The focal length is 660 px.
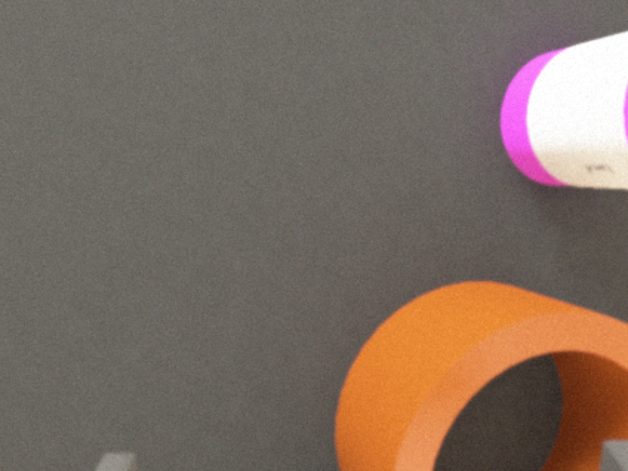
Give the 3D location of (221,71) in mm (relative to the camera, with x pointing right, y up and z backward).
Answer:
(-27, 47, -194)

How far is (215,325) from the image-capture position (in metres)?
0.20

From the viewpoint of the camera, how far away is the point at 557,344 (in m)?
0.18

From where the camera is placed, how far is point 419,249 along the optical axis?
21.7 cm

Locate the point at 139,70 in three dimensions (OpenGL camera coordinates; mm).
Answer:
(-49, 46, -188)

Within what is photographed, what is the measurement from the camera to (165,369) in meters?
0.20

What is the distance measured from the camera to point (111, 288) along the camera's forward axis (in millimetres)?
192

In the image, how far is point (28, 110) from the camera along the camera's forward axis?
7.15 inches

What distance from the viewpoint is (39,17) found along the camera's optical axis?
0.18m

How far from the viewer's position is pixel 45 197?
185 mm

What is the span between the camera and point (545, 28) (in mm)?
221

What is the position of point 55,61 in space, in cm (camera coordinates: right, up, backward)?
(-7.0, 4.7, -18.2)
